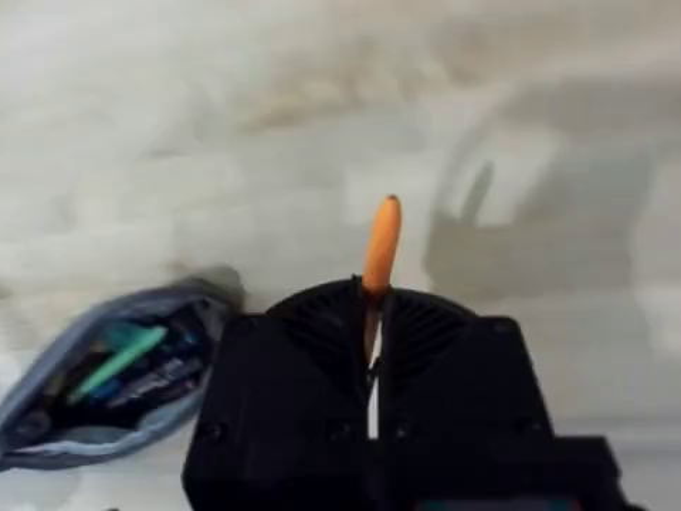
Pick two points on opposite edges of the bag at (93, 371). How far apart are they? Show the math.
Physical size ≈ 9.0 cm
Edge pixels: (70, 325), (133, 451)
Size in the image = √((133 - 70)² + (451 - 325)²) = 141 px
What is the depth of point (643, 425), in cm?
33.4
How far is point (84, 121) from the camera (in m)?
0.402
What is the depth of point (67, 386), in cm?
37.9
